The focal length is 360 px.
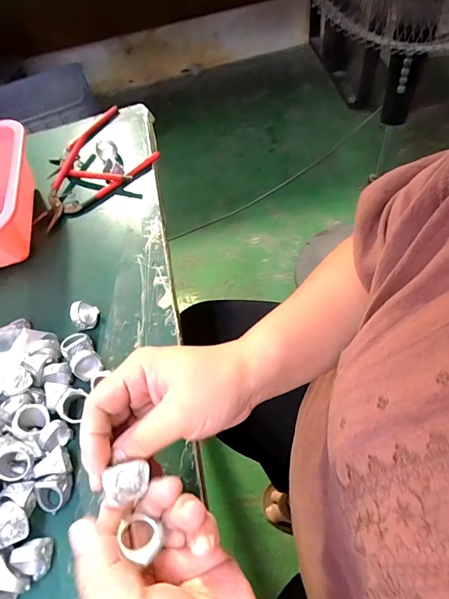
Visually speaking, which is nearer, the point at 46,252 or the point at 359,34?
the point at 46,252

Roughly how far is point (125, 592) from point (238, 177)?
1.553 metres

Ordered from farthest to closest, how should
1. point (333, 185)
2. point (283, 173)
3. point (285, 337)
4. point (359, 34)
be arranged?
point (283, 173) → point (333, 185) → point (359, 34) → point (285, 337)

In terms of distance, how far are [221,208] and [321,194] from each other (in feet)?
1.389

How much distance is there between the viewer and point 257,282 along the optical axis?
1.338 meters

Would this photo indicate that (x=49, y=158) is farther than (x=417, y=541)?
Yes

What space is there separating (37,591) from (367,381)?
265 mm

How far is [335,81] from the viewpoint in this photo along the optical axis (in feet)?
5.674

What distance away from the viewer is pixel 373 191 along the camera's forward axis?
30.3cm

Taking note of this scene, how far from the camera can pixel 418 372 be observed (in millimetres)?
184

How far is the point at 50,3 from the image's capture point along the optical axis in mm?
1445

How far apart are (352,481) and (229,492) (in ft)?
2.573

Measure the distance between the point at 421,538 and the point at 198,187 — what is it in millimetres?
1519

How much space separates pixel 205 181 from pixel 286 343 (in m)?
1.420

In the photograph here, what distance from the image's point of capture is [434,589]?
0.152 meters

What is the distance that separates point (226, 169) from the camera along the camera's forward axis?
5.137 feet

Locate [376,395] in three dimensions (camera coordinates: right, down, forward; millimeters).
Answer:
(83, 53, 201)

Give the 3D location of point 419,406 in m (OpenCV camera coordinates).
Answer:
(0.096, 0.052, 0.179)

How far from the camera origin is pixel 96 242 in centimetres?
42.1

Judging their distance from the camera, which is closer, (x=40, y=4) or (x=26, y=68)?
(x=40, y=4)

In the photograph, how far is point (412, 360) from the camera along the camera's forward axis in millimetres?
189

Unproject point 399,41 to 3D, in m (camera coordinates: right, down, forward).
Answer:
(0.258, -0.380, 0.537)

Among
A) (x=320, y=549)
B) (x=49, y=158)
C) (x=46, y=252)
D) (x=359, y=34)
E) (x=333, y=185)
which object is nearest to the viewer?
(x=320, y=549)
